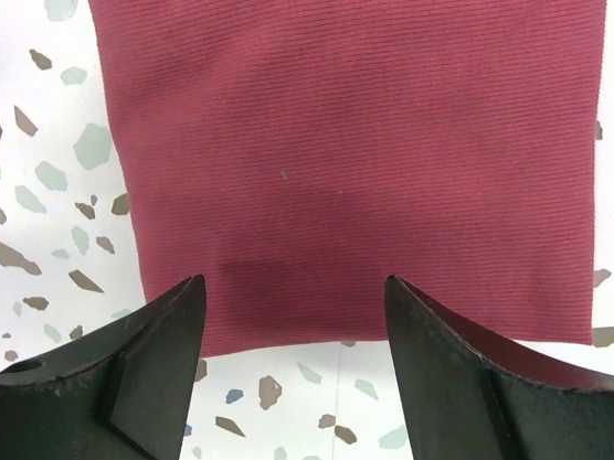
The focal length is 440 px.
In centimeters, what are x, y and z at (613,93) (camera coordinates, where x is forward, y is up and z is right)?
(16.4, 5.1, 11.5)

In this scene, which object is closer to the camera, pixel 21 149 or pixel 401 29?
pixel 401 29

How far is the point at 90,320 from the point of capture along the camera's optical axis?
21.6cm

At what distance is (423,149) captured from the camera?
0.155m

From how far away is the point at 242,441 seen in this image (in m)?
0.232

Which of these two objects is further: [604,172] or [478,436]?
[604,172]

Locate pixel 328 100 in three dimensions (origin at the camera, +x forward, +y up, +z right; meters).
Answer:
(0.152, 0.045, 0.007)

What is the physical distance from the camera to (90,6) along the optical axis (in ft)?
0.505

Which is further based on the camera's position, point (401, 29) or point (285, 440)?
point (285, 440)

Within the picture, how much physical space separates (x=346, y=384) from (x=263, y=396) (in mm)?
43

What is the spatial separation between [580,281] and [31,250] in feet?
0.783

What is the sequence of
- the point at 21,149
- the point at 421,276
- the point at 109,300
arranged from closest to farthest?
the point at 421,276, the point at 21,149, the point at 109,300

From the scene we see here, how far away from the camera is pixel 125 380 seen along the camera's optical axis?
0.080 metres

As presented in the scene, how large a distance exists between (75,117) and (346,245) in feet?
0.419

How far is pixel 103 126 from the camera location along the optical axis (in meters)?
0.184

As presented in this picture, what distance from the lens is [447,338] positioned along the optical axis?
0.091 m

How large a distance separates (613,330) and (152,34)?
0.737 ft

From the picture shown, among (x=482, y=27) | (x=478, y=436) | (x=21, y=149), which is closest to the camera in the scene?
(x=478, y=436)

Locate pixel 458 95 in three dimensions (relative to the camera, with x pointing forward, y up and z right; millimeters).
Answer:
(149, 46, 52)

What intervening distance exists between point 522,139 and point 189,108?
0.118 meters

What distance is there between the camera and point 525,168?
15.3 centimetres

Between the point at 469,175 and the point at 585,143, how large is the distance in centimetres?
4.0

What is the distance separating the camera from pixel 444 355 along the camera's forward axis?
3.55 inches
